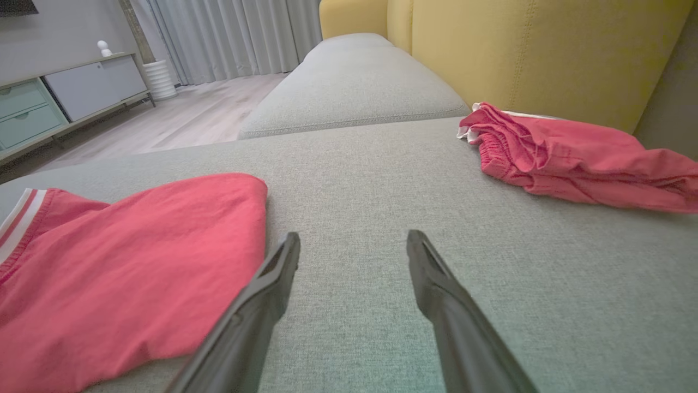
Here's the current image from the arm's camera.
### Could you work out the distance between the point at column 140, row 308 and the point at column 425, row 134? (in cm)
Around 34.2 cm

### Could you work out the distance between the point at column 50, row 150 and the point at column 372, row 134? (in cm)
Around 277.9 cm

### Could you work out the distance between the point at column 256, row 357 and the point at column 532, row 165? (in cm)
Around 23.5 cm

